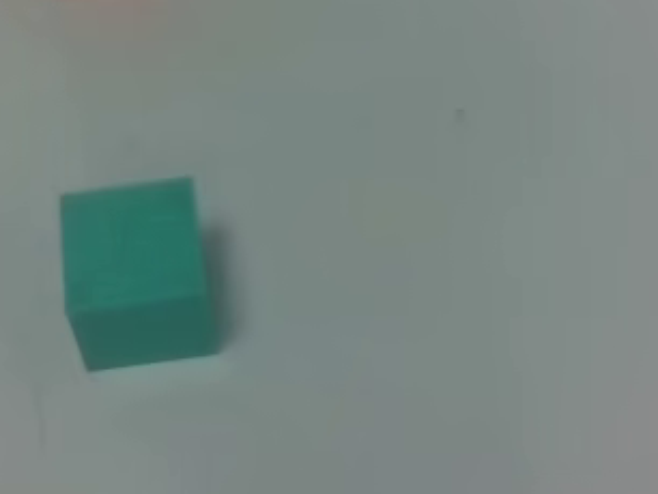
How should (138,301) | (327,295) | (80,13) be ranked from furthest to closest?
(80,13), (327,295), (138,301)

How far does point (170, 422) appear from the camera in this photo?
15.07 inches

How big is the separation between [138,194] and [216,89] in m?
0.101

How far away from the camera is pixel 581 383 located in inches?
15.60

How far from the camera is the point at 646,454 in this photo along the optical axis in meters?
0.385

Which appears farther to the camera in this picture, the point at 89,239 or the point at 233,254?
the point at 233,254

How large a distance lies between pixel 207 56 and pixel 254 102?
1.05 inches

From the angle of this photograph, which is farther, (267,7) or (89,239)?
(267,7)

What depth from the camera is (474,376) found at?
1.298 feet

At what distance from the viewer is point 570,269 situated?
1.371 ft

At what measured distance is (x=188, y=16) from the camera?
471 mm

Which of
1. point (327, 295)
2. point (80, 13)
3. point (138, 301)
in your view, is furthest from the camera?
point (80, 13)

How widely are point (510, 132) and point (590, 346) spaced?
0.083 m

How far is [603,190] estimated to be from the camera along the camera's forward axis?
43.5 cm

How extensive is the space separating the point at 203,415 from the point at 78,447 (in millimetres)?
37

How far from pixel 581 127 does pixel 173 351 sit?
0.163 meters

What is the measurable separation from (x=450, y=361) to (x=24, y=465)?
128 millimetres

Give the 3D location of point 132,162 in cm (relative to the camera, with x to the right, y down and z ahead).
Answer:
(-6.6, -2.8, 43.4)

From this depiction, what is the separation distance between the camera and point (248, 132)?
44.2 centimetres

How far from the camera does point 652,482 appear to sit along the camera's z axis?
1.248 feet

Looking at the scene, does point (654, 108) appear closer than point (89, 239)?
No

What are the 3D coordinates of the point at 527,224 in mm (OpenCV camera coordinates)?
(64, -7, 426)

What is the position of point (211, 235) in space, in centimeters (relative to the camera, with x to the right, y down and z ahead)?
(-3.8, -0.4, 41.9)
